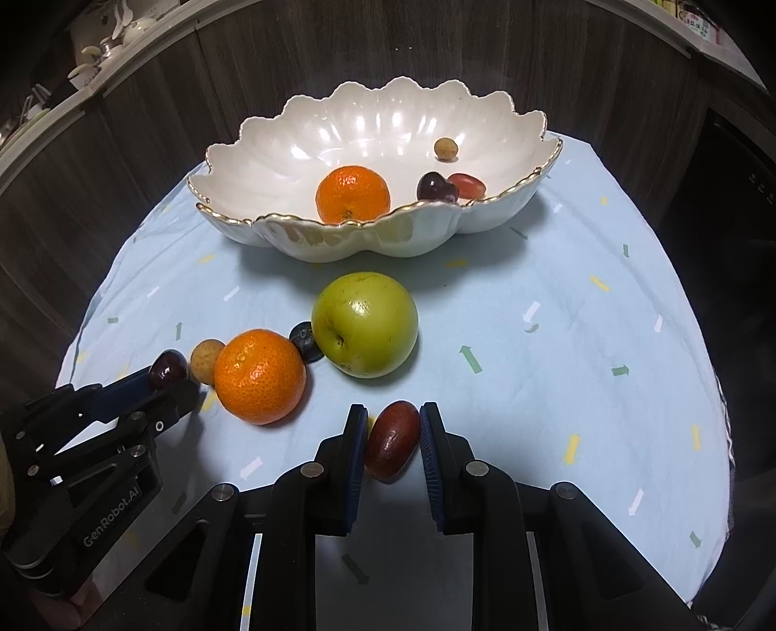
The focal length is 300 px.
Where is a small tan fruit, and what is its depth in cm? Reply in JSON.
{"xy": [206, 351], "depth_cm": 13.6}
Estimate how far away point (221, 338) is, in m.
0.17
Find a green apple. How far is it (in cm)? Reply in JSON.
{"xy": [364, 316], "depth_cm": 11.9}
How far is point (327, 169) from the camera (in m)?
0.26
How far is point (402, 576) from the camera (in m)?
0.09
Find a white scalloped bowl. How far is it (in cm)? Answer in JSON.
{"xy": [257, 193], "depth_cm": 22.2}
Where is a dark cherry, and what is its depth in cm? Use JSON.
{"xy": [432, 187], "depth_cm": 18.6}
